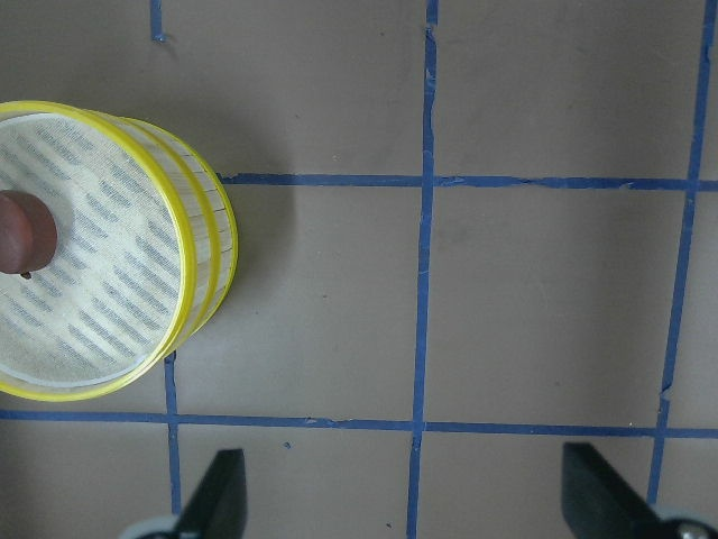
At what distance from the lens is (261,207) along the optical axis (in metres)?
0.484

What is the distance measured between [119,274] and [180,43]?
0.213m

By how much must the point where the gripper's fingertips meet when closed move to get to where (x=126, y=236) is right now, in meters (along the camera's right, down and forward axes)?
(-0.195, -0.084, 0.247)

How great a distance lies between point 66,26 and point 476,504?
59.7cm

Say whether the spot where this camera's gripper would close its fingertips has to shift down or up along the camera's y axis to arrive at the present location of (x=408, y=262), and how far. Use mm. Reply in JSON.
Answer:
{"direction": "up", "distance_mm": 65}

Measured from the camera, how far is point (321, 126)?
1.541ft

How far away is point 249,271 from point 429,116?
218mm

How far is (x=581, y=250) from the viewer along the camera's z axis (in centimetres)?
47.6

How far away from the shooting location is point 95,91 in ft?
1.551

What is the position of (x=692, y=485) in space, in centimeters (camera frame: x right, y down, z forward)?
(33.0, 21.5, 51.6)

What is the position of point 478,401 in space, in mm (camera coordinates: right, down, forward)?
(114, 128, 508)

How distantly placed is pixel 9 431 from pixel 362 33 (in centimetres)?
52.8

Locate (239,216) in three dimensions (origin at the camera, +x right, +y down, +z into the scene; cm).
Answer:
(-11.4, -5.0, 48.7)

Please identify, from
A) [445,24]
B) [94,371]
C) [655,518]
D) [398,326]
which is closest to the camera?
[655,518]

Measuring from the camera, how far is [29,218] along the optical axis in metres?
0.388

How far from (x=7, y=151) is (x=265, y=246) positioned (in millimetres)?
214

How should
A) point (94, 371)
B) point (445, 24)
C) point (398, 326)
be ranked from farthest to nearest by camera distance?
point (398, 326) → point (445, 24) → point (94, 371)

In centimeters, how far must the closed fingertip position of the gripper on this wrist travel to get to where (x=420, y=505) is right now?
41.5

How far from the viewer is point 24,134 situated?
1.279 feet

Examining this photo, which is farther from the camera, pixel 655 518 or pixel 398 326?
pixel 398 326

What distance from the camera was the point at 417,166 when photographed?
471 mm

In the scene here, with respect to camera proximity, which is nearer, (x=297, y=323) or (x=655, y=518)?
(x=655, y=518)

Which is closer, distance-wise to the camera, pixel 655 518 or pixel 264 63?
pixel 655 518

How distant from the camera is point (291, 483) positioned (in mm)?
532

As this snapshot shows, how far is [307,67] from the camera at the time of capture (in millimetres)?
462

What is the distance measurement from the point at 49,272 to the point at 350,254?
249 millimetres

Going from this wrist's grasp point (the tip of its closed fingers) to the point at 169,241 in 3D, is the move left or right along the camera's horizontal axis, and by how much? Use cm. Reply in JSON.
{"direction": "left", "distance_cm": 16.0}
